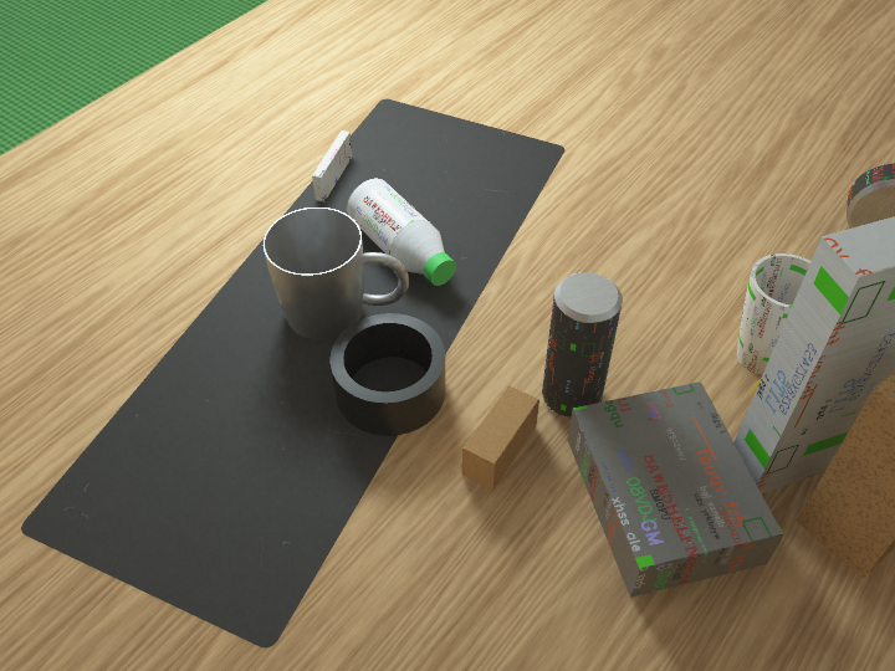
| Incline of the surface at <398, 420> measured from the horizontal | 90° |
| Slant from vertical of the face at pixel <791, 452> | 0° |
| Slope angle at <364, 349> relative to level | 90° |
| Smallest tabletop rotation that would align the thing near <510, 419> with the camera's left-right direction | 58° |
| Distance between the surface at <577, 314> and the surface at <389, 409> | 6.9 inches |
